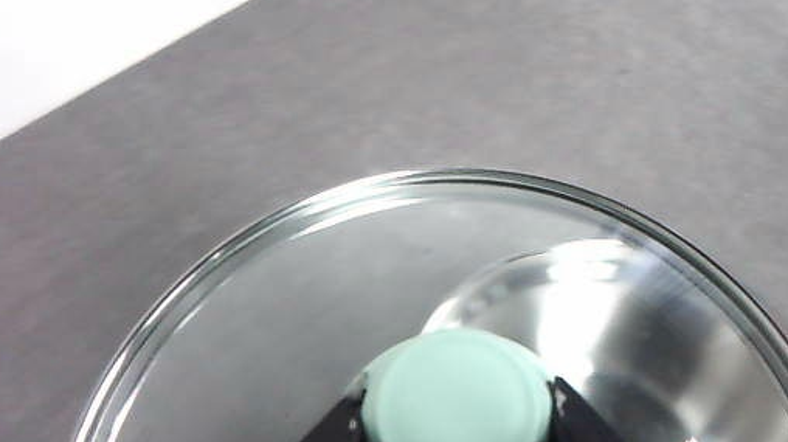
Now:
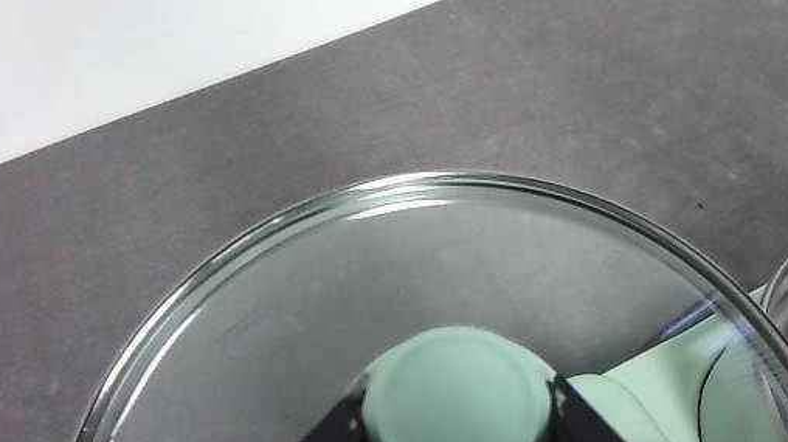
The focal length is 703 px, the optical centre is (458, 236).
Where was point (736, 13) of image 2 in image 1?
[439, 29]
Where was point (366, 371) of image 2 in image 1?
moved
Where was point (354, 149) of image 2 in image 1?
[24, 270]
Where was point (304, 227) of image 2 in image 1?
moved
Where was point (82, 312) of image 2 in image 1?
out of view
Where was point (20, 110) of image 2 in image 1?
out of view
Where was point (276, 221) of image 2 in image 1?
moved
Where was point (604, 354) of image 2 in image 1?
out of view
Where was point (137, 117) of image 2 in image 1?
out of view
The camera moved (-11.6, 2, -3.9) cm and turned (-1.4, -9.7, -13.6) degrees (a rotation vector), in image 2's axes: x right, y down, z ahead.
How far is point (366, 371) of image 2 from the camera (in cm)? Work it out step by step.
In image 1: it moved, so can't triangulate
Estimated depth ≈ 12.3 cm
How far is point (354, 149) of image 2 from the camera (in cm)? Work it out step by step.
In image 1: (24, 270)
Lens distortion: small
With the camera's turn undone = (24, 270) rotated by (1.4, 9.7, 13.6) degrees = (179, 170)
Shift in x = 179 - 354 = -175 px
Pixels from centre = 179 - 458 = -279 px
Depth = (focal length × move right - pixels from centre × move ahead) / shift = (703 × (-11.6) - (-279) × (-3.9)) / (-175) = (-8154.8 - 1088.1) / (-175) = -9242.9 / (-175) = 52.8 cm
